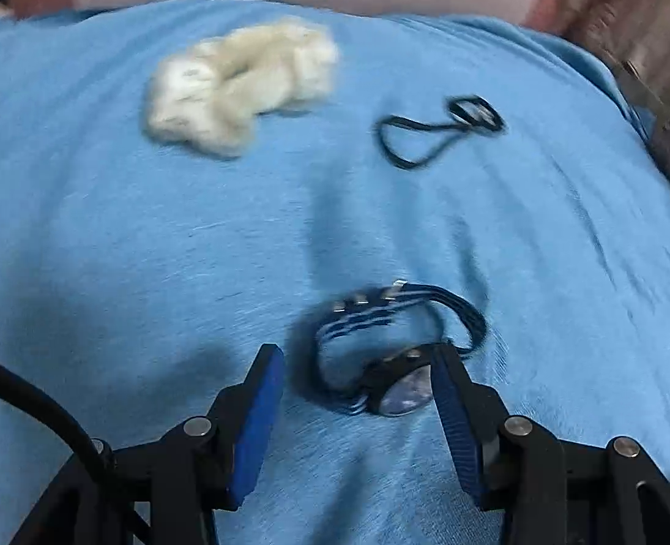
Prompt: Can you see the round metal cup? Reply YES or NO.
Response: NO

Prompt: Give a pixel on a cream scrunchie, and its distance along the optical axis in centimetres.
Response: 240,86, 18.0 cm

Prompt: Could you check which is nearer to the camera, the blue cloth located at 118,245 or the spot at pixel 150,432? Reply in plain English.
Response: Looks like the spot at pixel 150,432.

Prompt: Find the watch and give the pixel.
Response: 393,367

